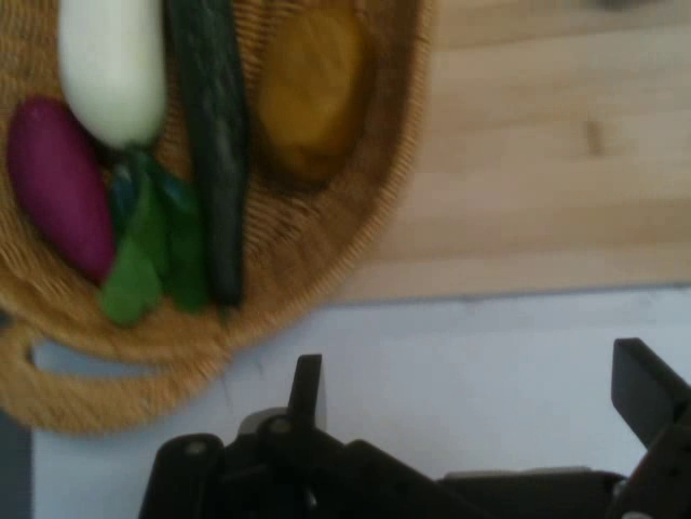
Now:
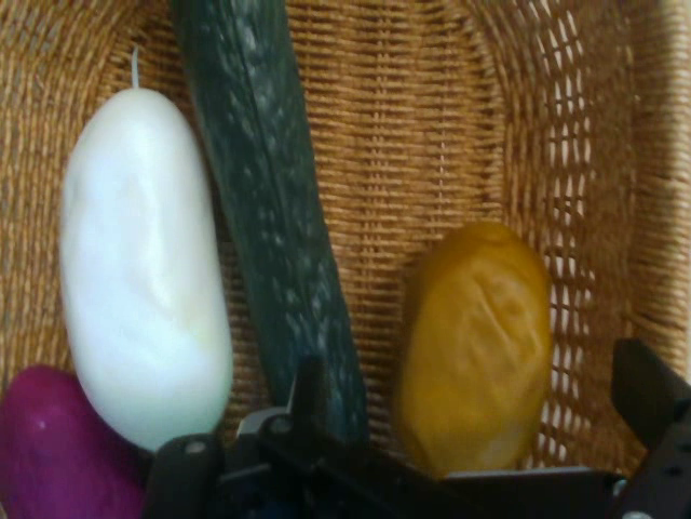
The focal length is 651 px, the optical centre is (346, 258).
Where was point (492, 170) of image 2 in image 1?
out of view
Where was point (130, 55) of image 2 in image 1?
out of view
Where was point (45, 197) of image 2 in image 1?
out of view
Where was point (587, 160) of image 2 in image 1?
out of view
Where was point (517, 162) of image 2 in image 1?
out of view
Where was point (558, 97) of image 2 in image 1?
out of view
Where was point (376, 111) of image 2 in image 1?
out of view
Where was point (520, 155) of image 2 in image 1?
out of view
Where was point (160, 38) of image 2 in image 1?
out of view
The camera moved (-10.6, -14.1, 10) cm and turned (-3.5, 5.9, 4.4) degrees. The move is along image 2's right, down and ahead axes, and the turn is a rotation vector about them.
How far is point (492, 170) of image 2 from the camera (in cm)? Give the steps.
Match in image 1: out of view, so can't triangulate
Depth by eye ~ 27.0 cm
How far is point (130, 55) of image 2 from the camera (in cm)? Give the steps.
Match in image 1: out of view, so can't triangulate
Depth by eye ~ 27.6 cm
